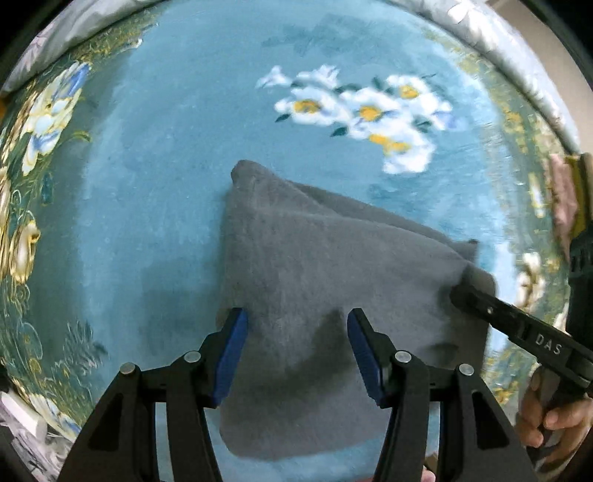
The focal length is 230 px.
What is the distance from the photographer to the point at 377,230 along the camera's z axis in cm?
14.4

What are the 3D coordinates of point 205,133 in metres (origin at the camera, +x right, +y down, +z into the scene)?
(-0.078, -0.102, 0.165)

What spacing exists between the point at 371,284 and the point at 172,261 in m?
0.144

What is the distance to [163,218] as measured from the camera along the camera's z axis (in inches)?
6.23

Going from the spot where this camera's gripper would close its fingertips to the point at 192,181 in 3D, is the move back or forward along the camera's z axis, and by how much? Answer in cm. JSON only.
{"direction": "forward", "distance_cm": 3.4}

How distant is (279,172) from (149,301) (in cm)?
14.7

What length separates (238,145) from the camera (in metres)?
0.170

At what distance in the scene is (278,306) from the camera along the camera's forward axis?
12.7 cm

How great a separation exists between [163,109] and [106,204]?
0.102 metres

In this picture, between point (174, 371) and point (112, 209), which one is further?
point (112, 209)

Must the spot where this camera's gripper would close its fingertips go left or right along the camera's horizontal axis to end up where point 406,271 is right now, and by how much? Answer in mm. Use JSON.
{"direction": "right", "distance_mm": 77}

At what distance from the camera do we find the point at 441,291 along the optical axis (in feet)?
0.476

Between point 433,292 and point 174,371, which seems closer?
point 174,371

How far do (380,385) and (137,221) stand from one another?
0.198 meters

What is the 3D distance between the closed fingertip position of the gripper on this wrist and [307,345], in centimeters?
2.2

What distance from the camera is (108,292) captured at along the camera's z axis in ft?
0.470

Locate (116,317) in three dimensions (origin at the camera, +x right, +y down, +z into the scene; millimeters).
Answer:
(-154, 56, 145)

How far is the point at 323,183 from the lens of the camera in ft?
0.579

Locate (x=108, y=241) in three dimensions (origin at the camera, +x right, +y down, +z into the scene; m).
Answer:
(-0.165, -0.010, 0.149)

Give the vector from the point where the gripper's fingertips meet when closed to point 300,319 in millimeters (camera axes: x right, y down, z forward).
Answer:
(3, 4, -1)

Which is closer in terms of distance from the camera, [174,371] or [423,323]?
[174,371]

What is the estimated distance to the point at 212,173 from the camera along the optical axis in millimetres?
167

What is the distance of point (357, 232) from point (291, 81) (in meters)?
0.163

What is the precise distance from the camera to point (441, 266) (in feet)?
0.489

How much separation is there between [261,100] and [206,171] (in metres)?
0.083
